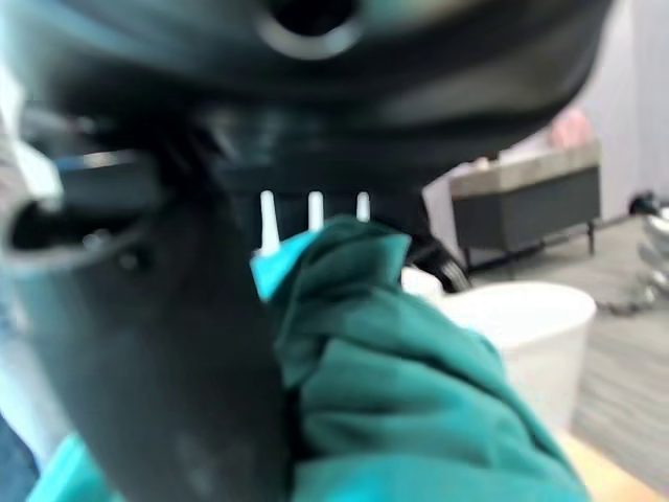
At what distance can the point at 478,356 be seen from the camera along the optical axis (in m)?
0.10

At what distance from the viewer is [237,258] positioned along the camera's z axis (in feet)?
0.25

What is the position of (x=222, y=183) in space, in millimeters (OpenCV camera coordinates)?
(-27, -19, 76)

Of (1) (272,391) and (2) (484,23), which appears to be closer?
(2) (484,23)

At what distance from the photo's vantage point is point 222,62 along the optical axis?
51 mm

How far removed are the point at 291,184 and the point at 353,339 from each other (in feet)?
0.17

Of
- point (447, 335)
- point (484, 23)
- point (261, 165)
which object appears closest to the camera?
point (484, 23)

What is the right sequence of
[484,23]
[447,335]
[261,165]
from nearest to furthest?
1. [484,23]
2. [261,165]
3. [447,335]

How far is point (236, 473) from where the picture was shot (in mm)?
77

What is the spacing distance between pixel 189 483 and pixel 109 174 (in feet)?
0.23

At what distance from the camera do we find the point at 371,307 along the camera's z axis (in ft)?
0.34

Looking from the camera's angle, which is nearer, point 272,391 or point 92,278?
point 92,278

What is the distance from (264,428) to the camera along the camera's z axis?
81 mm

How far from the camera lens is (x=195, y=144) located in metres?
0.07

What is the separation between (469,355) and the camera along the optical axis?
3.87 inches

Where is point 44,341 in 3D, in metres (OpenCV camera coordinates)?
(-0.056, 0.016, 0.061)

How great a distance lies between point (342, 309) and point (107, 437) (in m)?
0.07

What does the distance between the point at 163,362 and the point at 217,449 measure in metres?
0.03

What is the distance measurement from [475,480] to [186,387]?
73 mm

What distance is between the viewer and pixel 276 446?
84mm

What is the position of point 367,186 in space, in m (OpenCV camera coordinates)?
(0.009, -0.020, 0.083)

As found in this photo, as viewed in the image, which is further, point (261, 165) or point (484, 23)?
point (261, 165)

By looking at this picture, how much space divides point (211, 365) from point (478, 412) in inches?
2.83
